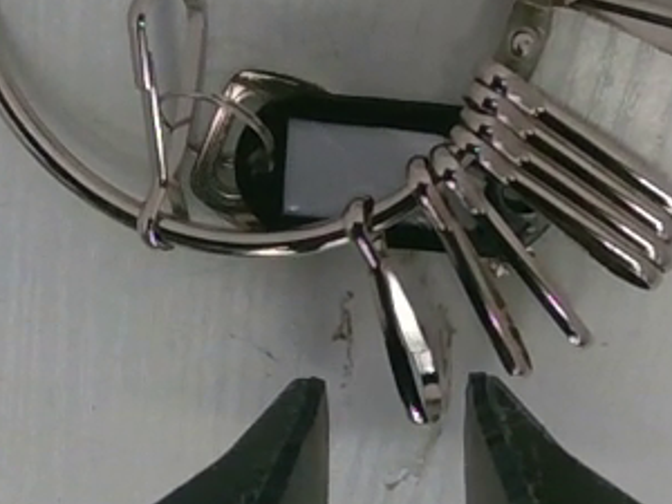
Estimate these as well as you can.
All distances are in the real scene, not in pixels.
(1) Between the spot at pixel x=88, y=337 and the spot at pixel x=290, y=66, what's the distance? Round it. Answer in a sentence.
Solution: The spot at pixel x=88, y=337 and the spot at pixel x=290, y=66 sit about 2 inches from each other.
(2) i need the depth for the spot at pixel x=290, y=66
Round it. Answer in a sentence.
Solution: From where the picture was taken, the spot at pixel x=290, y=66 is about 6 inches away.
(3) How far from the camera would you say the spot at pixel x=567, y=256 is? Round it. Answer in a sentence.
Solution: The distance between the lens and the spot at pixel x=567, y=256 is 6 inches.
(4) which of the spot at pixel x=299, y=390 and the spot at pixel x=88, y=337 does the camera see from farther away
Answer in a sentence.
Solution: Between the spot at pixel x=299, y=390 and the spot at pixel x=88, y=337, the one lying at greater depth is the spot at pixel x=88, y=337.
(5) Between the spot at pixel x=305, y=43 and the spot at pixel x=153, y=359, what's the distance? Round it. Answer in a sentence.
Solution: Measured in 3D, the distance from the spot at pixel x=305, y=43 to the spot at pixel x=153, y=359 is 2 inches.
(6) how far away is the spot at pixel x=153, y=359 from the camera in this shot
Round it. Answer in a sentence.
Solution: The picture puts the spot at pixel x=153, y=359 at a depth of 6 inches.
